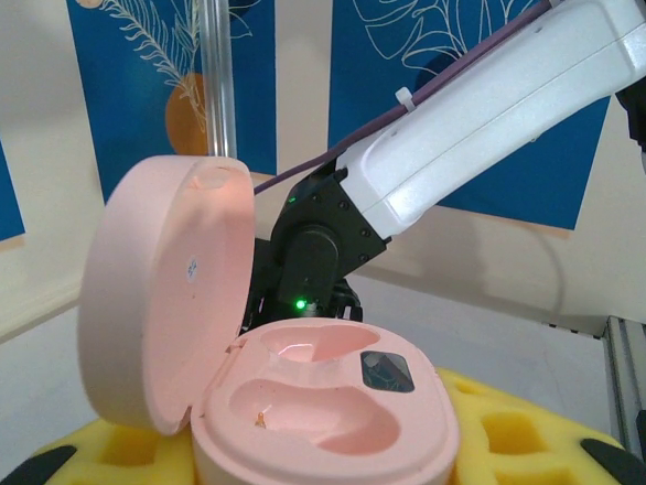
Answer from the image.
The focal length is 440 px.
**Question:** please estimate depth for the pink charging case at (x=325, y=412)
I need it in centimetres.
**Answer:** 6.9

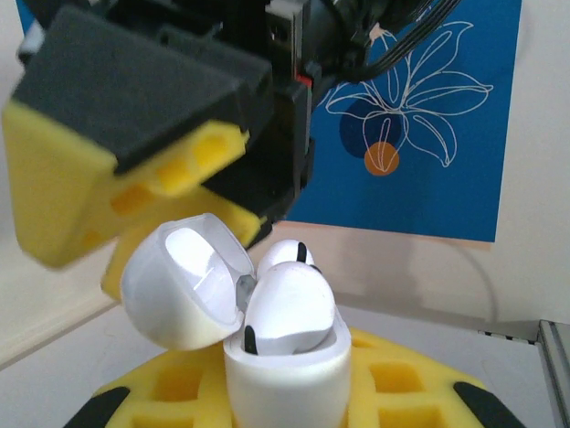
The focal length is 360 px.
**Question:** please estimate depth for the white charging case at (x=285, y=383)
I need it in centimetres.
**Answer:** 4.9

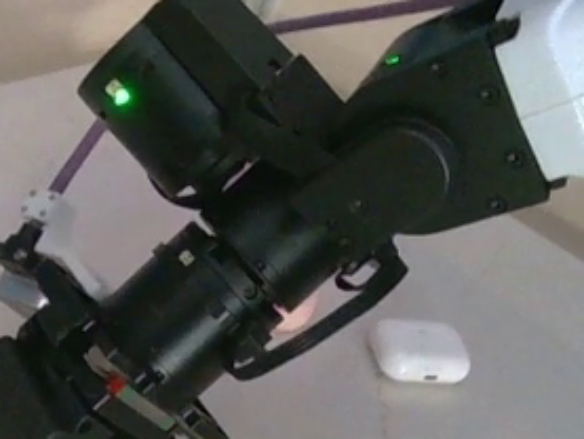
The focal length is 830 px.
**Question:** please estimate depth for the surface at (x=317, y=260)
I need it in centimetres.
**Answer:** 32.9

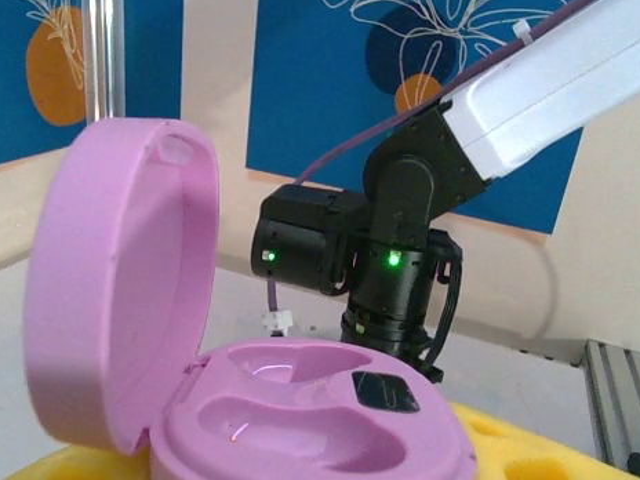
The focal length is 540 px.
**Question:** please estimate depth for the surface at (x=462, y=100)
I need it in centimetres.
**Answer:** 30.8

